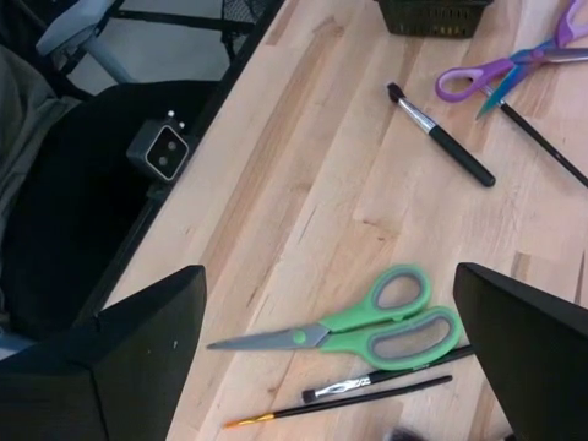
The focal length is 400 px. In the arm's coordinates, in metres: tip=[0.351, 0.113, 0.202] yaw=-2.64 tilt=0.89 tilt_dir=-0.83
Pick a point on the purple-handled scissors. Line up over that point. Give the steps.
Purple-handled scissors: pixel (516, 66)
Going straight down, the gripper lands at: (399, 377)
Gap right in the image ≈ 0.134 m
Gap up in the image ≈ 0.262 m
Image right, in the arm's axes = (cos(yaw), sin(yaw)) = (cos(-2.64), sin(-2.64)) = (-0.877, -0.481)
Image up, in the arm's axes = (-sin(yaw), cos(yaw)) = (0.481, -0.877)
Move = gap right × image right + gap up × image up = 0.134 × (-0.877, -0.481) + 0.262 × (0.481, -0.877) = (0.009, -0.294) m
Target = tip + move = (0.351, 0.113) + (0.009, -0.294) = (0.360, -0.181) m
Length of the move = √(0.009² + (-0.294)²) = 0.294 m
Lined up already (within 0.02 m)? 0.294 ≥ 0.02, so no
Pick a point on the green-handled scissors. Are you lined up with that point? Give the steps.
Green-handled scissors: pixel (342, 335)
Going straight down, the gripper lands at: (399, 377)
Gap right in the image ≈ -0.037 m
Gap up in the image ≈ 0.030 m
Image right, in the arm's axes = (cos(yaw), sin(yaw)) = (cos(-2.64), sin(-2.64)) = (-0.877, -0.481)
Image up, in the arm's axes = (-sin(yaw), cos(yaw)) = (0.481, -0.877)
Move = gap right × image right + gap up × image up = -0.037 × (-0.877, -0.481) + 0.030 × (0.481, -0.877) = (0.047, -0.009) m
Target = tip + move = (0.351, 0.113) + (0.047, -0.009) = (0.398, 0.104) m
Length of the move = √(0.047² + (-0.009)²) = 0.048 m
Lined up (within 0.02 m)? 0.048 ≥ 0.02, so no
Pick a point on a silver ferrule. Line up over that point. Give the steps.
Silver ferrule: pixel (425, 123)
Going straight down, the gripper lands at: (399, 377)
Gap right in the image ≈ 0.047 m
Gap up in the image ≈ 0.212 m
Image right, in the arm's axes = (cos(yaw), sin(yaw)) = (cos(-2.64), sin(-2.64)) = (-0.877, -0.481)
Image up, in the arm's axes = (-sin(yaw), cos(yaw)) = (0.481, -0.877)
Move = gap right × image right + gap up × image up = 0.047 × (-0.877, -0.481) + 0.212 × (0.481, -0.877) = (0.061, -0.209) m
Target = tip + move = (0.351, 0.113) + (0.061, -0.209) = (0.412, -0.096) m
Length of the move = √(0.061² + (-0.209)²) = 0.218 m
Lined up already (within 0.02 m)? 0.218 ≥ 0.02, so no
